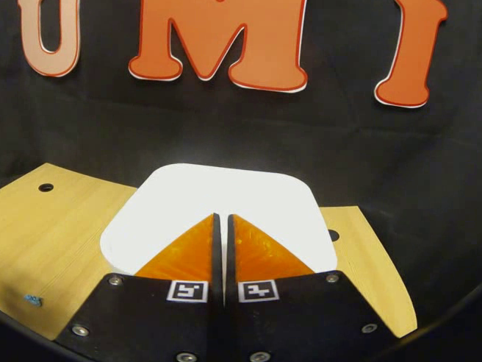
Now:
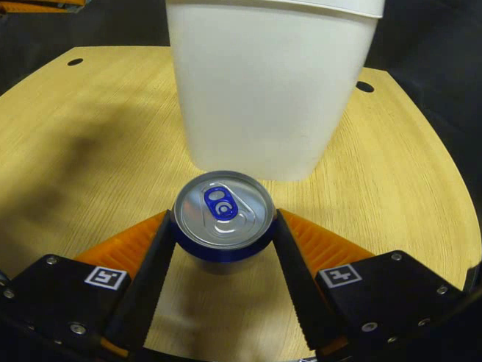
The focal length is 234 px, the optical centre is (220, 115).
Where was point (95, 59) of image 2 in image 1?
[66, 189]
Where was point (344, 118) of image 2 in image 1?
hidden
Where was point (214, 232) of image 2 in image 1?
out of view
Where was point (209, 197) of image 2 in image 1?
out of view
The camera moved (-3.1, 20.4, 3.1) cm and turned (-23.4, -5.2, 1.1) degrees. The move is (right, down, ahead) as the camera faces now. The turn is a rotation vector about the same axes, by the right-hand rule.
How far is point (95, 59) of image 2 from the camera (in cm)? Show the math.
In image 1: (66, 189)
Lens distortion: too large to triangulate
Depth ~ 61.9 cm
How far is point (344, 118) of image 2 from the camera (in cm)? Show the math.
In image 1: hidden, so can't triangulate
Depth ~ 39.0 cm
